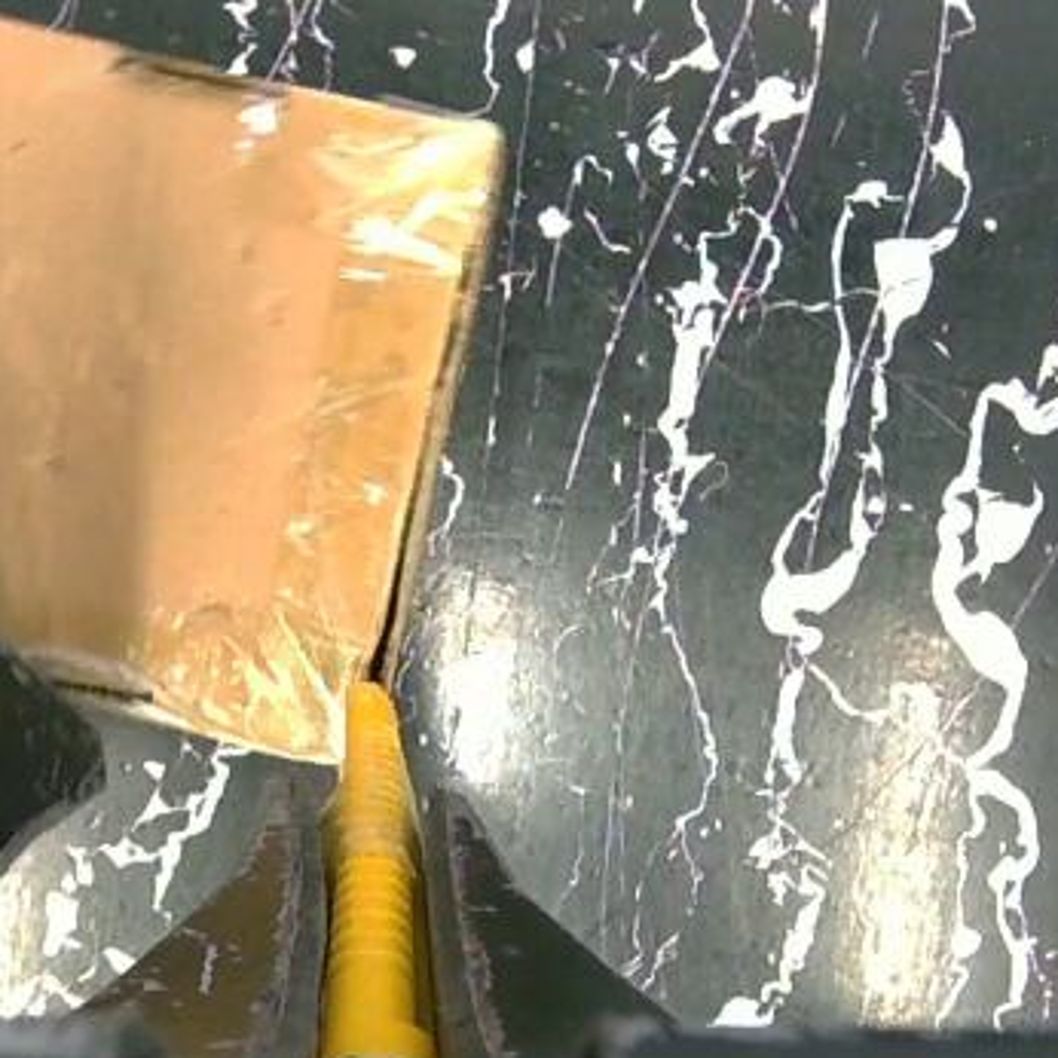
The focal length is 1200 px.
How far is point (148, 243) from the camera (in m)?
0.205
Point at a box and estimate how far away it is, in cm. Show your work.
Location: (166, 295)
Opposite edges: (78, 690), (212, 75)
Size in pixels = √((212 - 78)² + (690 - 75)²) = 629 px
Actual size ≈ 10.8 cm
Depth = focal length × actual size / size in pixels = 1200 × 10.8 / 629 = 20.6 cm
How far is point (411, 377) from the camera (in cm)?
20.7
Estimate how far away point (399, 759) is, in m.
0.160
